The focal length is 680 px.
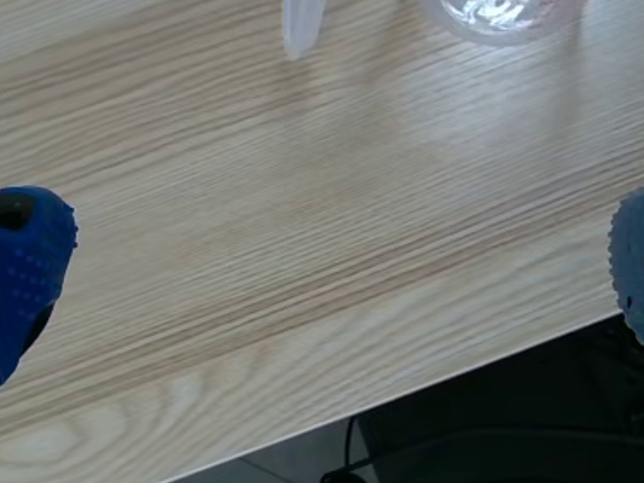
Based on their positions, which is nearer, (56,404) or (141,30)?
(56,404)

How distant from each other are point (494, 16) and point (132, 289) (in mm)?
189

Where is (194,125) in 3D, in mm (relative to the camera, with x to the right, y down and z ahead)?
(-55, -50, 291)

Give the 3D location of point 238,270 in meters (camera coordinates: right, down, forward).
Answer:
(-0.034, 0.011, 0.273)

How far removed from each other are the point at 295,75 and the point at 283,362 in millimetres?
122

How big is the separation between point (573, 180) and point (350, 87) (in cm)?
9.8

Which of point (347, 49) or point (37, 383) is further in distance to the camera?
point (347, 49)

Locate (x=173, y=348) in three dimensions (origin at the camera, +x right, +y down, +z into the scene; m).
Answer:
(-0.058, 0.042, 0.268)

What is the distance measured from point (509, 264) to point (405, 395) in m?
0.063

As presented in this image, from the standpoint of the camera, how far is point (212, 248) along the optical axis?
0.276m

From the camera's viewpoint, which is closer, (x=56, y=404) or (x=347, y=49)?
(x=56, y=404)

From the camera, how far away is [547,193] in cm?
26.8

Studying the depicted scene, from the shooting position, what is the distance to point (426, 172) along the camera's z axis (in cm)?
27.5

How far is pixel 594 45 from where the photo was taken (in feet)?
0.924

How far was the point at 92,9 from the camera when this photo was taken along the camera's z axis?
0.312m

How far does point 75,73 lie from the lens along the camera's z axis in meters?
0.304

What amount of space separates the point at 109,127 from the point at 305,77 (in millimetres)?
89

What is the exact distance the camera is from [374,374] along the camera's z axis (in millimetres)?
258

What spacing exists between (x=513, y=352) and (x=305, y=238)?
0.291ft

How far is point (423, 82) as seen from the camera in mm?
285

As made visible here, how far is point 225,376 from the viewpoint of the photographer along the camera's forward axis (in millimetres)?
263
